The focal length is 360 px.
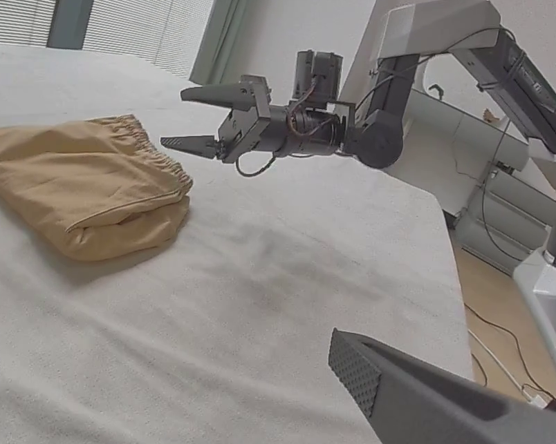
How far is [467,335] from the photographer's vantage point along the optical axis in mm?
523

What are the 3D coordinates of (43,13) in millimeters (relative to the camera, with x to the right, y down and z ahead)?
(-876, -818, 1035)

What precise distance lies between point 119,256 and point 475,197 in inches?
104.42

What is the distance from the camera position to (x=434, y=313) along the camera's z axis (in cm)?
53.0

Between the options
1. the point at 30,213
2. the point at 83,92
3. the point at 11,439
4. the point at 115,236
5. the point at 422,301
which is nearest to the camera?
the point at 11,439

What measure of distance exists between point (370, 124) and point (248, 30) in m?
1.895

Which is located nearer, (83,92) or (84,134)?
(84,134)

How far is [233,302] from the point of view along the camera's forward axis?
14.17 inches

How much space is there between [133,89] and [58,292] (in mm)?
808

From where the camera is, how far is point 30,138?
0.337 meters

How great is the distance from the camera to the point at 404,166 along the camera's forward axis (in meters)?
2.649

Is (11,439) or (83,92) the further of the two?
(83,92)

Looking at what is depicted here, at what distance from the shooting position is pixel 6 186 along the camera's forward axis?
0.281 metres

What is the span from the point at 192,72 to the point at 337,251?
177.7cm

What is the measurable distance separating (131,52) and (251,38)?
2.545ft

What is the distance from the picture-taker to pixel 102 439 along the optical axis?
18.8cm

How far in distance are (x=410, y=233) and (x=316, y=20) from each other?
159.2cm

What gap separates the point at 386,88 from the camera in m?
0.401

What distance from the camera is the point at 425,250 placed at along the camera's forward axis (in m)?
0.743

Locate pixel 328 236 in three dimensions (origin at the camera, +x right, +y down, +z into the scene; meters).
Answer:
(0.081, 0.023, 0.592)

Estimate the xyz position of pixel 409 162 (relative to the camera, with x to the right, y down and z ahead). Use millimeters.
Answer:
(963, -400, 2637)

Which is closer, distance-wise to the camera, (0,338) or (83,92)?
(0,338)

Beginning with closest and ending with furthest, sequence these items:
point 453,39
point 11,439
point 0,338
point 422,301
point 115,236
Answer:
point 11,439 → point 0,338 → point 115,236 → point 453,39 → point 422,301
